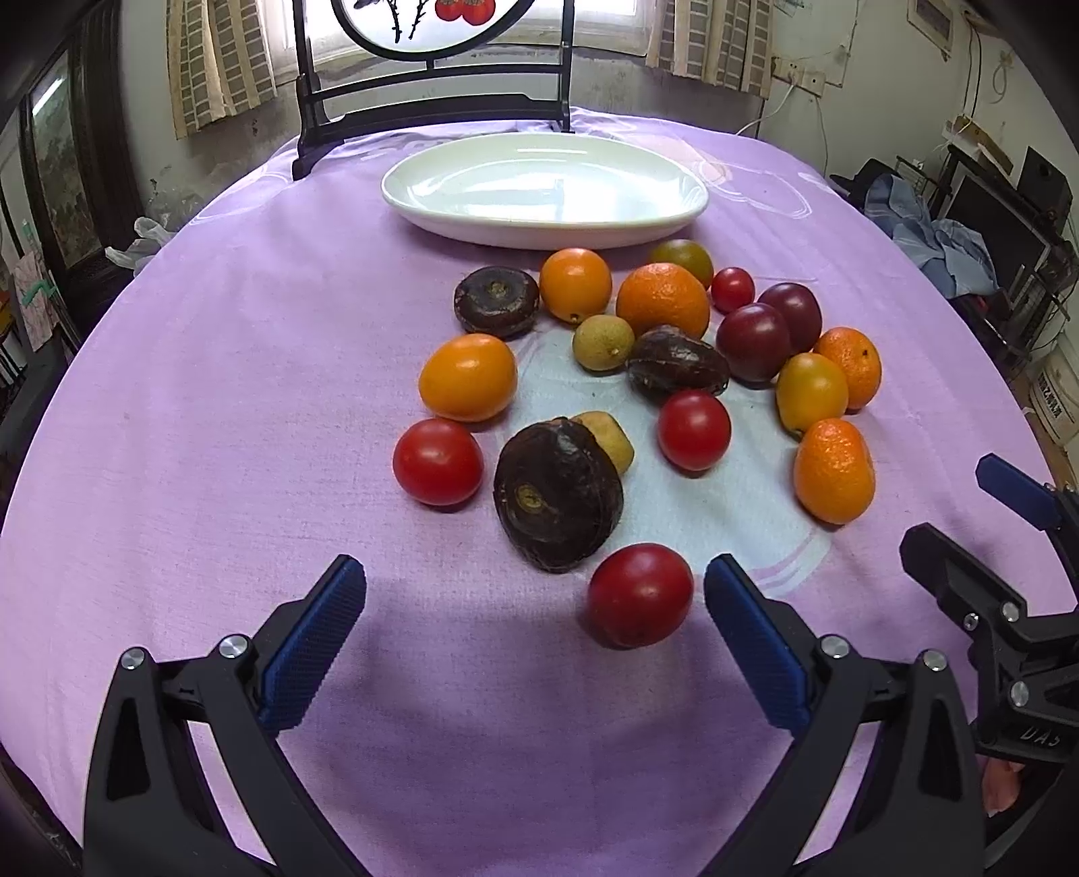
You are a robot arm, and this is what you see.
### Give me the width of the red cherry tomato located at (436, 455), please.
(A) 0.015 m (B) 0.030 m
(B)

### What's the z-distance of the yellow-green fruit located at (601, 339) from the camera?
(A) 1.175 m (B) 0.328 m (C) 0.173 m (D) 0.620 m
(C)

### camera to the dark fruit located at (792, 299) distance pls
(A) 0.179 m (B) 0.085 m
(A)

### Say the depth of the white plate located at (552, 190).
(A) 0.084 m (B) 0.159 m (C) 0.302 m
(C)

